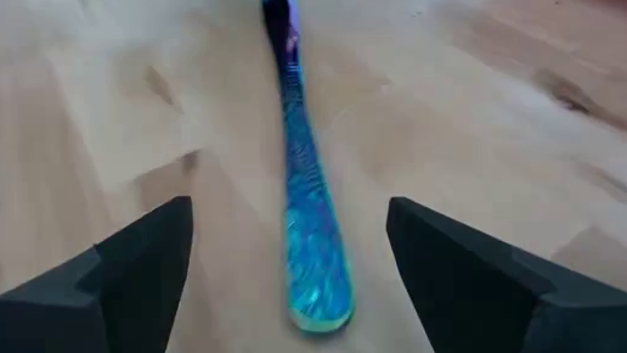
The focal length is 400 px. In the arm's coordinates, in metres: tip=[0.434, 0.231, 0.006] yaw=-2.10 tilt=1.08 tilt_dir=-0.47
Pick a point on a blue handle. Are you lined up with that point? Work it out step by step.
Blue handle: at (310, 248)
Where the gripper would land if lowered vertically: (297, 246)
Gap right in the picture ~ 0.003 m
Gap up in the picture ~ -0.002 m
Picture right, in the arm's axes = (cos(yaw), sin(yaw)) = (cos(-2.10), sin(-2.10)) = (-0.505, -0.863)
Picture up, in the arm's axes = (-sin(yaw), cos(yaw)) = (0.863, -0.505)
Move = gap right * picture right + gap up * picture up = 0.003 * (-0.505, -0.863) + (-0.002) * (0.863, -0.505) = (-0.003, -0.002) m
New position = tip + move = (0.434, 0.231) + (-0.003, -0.002) = (0.431, 0.229) m
Distance to move = sqrt((-0.003)**2 + (-0.002)**2) = 0.004 m
Lined up (within 0.02 m)? 0.004 < 0.02, so yes
